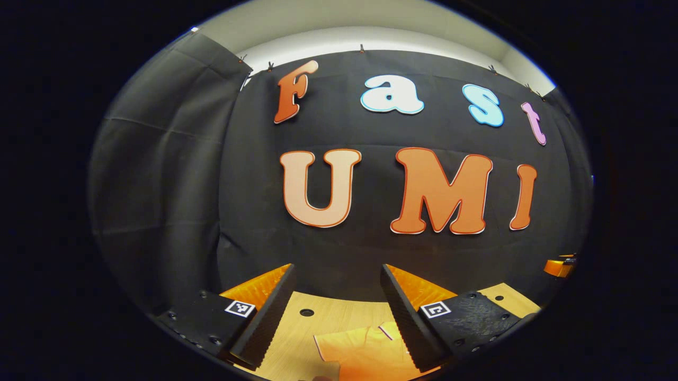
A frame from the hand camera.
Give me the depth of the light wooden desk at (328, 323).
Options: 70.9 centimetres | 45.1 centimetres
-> 45.1 centimetres
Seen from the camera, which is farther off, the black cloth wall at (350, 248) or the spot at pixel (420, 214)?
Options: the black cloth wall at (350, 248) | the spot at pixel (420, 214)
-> the black cloth wall at (350, 248)
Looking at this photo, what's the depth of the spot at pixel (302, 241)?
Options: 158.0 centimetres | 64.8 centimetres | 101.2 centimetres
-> 64.8 centimetres
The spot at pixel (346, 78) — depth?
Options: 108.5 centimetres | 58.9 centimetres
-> 58.9 centimetres
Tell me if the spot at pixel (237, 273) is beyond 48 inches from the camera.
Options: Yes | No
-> No
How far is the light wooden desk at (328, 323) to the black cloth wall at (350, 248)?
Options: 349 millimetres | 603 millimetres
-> 349 millimetres
